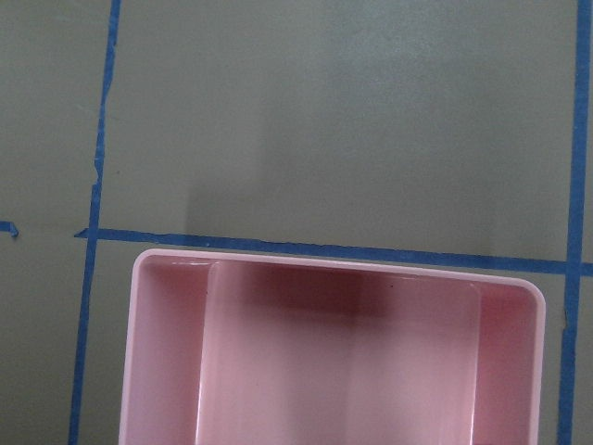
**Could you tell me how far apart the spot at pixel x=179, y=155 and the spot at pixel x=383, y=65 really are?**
About 19.4 centimetres.

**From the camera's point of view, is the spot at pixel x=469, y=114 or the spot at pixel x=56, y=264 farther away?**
That's the spot at pixel x=56, y=264.

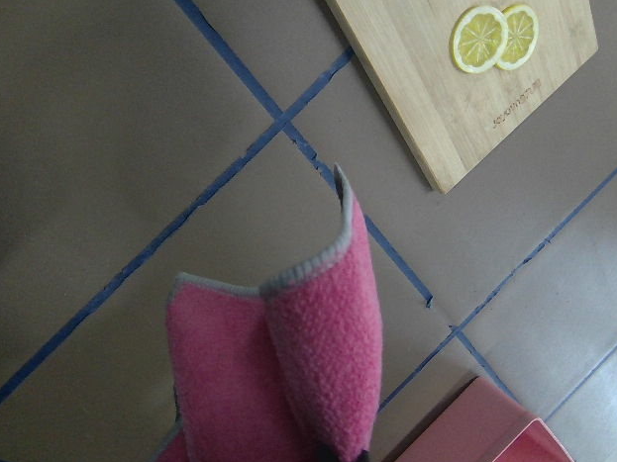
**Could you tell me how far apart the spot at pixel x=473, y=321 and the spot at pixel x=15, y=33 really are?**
About 59.1 centimetres.

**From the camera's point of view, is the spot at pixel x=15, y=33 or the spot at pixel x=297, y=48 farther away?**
That's the spot at pixel x=297, y=48.

